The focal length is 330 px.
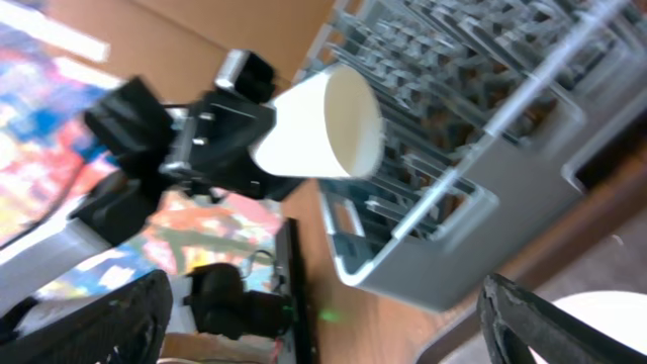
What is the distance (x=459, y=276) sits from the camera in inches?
10.46

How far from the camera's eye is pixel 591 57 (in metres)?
0.180

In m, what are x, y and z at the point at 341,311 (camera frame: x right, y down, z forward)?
(0.027, 0.173, 0.430)

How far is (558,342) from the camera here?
0.064 meters

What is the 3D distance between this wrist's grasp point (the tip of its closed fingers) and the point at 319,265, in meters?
0.435

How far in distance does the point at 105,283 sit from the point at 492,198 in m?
1.342

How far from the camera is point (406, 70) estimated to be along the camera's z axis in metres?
0.460

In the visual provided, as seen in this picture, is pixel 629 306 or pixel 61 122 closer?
pixel 629 306

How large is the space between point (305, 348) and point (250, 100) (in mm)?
344

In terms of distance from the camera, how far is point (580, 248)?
0.719 ft

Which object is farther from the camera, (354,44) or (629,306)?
(354,44)

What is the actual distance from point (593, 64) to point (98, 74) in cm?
94.9

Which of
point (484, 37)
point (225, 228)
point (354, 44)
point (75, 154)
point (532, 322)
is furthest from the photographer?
point (225, 228)

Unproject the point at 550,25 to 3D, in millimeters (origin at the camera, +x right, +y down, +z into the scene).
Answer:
(202, -136, 285)

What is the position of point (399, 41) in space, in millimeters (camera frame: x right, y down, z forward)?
(122, -214, 504)

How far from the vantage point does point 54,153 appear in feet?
2.980

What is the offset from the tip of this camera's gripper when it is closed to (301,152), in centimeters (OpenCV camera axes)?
(-1.2, -5.4, 12.2)

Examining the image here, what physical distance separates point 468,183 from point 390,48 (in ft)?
1.220

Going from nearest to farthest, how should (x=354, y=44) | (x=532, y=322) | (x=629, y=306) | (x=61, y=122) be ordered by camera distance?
(x=532, y=322), (x=629, y=306), (x=354, y=44), (x=61, y=122)

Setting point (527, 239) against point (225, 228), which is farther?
point (225, 228)

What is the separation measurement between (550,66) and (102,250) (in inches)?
16.19

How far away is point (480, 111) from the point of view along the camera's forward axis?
1.036 feet

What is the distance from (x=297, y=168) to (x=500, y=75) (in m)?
0.226

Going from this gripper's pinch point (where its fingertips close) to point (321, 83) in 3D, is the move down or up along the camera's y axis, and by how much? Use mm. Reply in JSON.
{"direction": "up", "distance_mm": 96}

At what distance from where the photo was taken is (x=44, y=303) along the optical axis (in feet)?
1.340

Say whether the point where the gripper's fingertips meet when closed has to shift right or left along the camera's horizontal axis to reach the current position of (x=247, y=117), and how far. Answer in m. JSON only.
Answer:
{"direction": "left", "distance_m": 0.054}

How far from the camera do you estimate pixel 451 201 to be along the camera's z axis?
24.8cm
